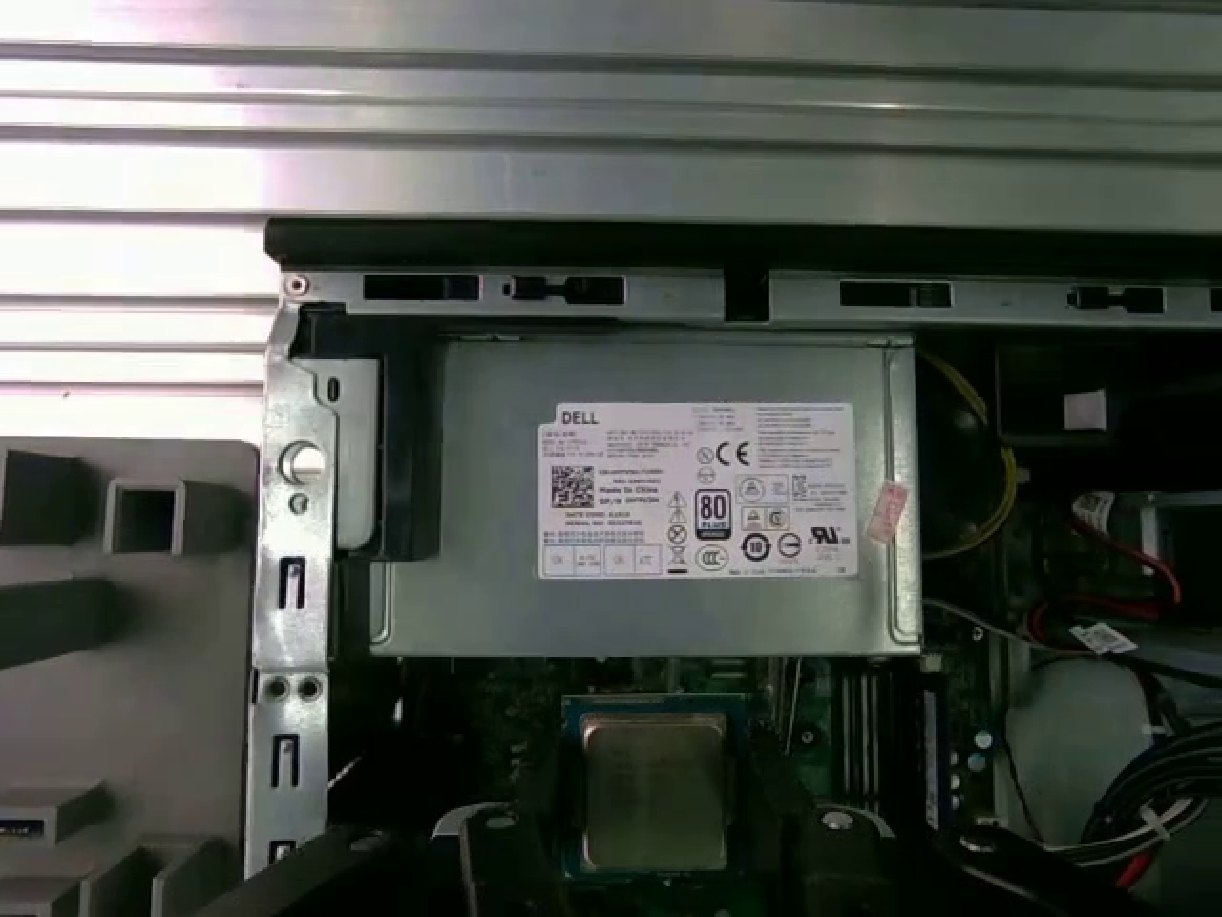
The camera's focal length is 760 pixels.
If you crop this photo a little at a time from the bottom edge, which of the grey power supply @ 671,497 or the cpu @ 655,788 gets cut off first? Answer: The cpu.
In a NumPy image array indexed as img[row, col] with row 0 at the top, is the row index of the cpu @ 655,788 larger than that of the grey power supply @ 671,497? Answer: Yes.
